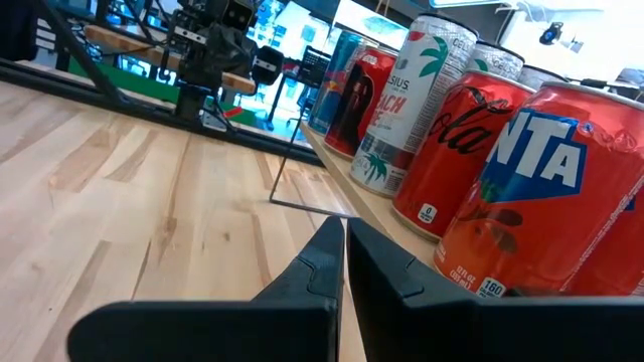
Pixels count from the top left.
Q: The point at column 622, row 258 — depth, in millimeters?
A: 174 mm
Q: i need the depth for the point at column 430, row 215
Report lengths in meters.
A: 0.237 m
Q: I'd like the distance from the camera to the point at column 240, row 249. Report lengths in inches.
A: 15.1 in
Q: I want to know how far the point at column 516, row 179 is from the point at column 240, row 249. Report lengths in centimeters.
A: 30.4 cm
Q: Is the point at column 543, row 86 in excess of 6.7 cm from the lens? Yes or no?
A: yes
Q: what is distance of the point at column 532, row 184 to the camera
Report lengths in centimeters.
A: 15.4 cm
